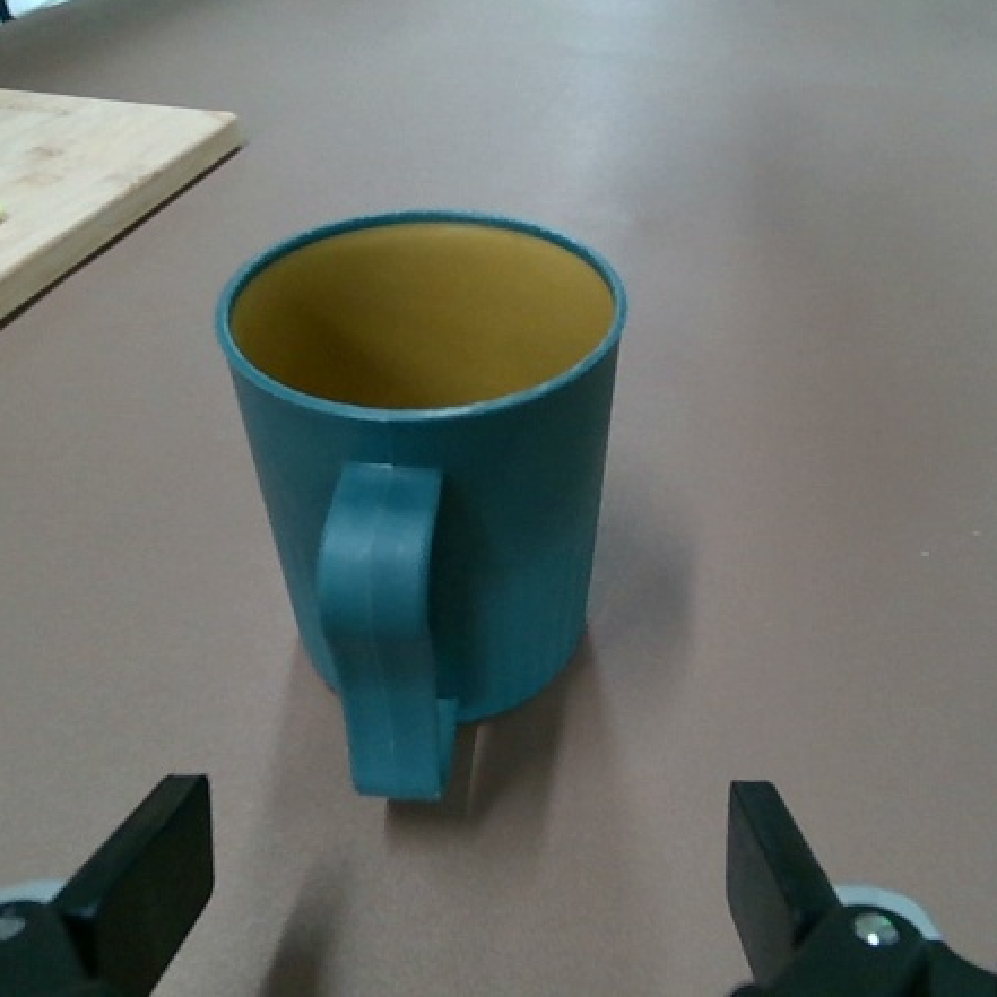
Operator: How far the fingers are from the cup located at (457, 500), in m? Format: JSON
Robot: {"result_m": 0.056}
